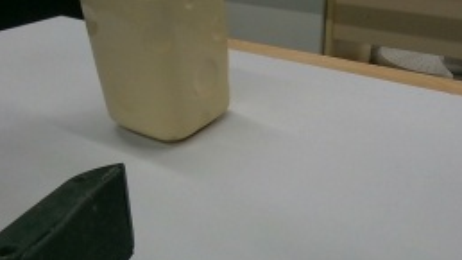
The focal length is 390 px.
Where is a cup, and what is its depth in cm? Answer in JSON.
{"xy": [153, 13], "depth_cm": 24.1}
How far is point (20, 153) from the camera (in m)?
0.289
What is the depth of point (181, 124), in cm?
29.0
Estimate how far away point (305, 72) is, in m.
0.425
